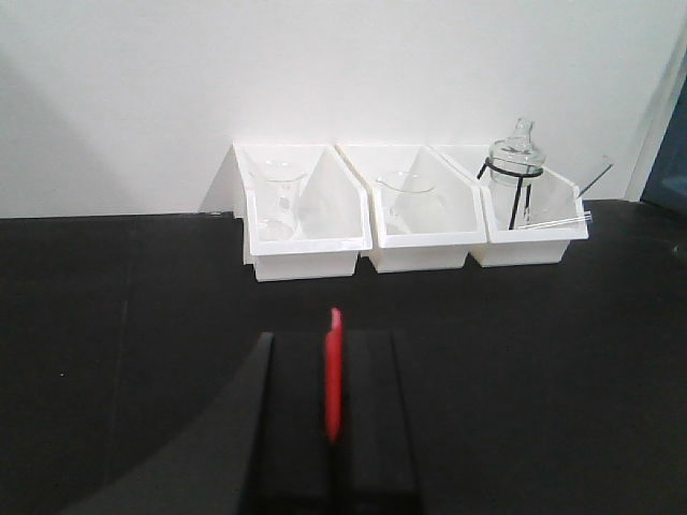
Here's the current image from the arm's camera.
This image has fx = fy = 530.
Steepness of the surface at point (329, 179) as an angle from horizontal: 79 degrees
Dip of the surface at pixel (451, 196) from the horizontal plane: 76 degrees
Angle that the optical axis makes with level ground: 31 degrees
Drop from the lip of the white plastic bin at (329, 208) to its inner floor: 10.6 cm
